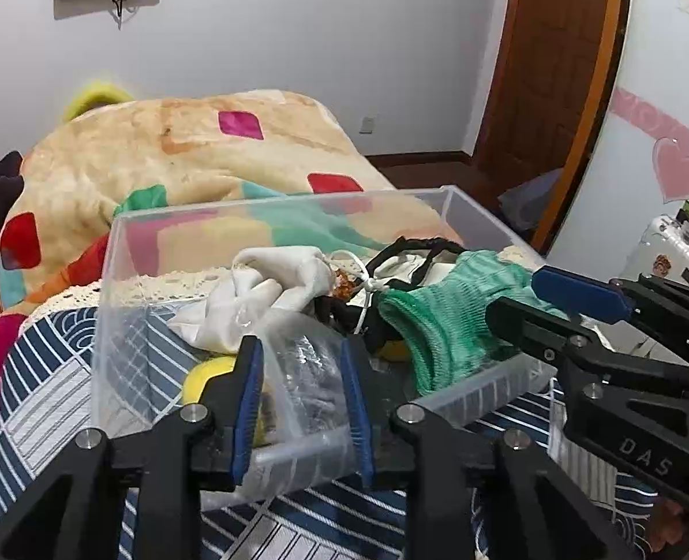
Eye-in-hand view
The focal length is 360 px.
Q1. What's the distance to the white cloth located at (269, 288) from the camera position (millimeters)?
A1. 173 millimetres

Q2. Has the wooden door located at (551, 28) got more than 600 millimetres of space between it and the camera?
A2. Yes

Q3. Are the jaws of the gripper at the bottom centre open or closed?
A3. Open

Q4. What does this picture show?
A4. A black gripper with blue pads reaches toward a clear plastic bin of cloth and other items on a blue and white patterned fabric, with a colourful blanket and a wooden door behind.

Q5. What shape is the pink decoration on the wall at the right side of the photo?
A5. A heart

Q6. The point at (421, 310) is how far from the point at (100, 75) (millimeters)?
A6. 1403 millimetres

Q7. What is the distance between the wooden door located at (551, 28) and the point at (300, 39), measured point to point (millimeters)?
A7. 1391 millimetres

